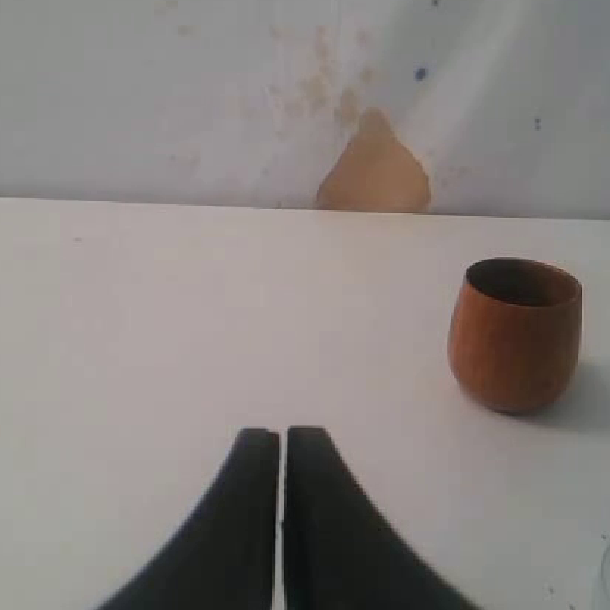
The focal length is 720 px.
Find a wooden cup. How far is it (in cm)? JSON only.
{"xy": [515, 329], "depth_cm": 40.8}
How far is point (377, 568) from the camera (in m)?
0.08
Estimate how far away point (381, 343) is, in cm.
51.6
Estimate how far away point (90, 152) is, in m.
0.74
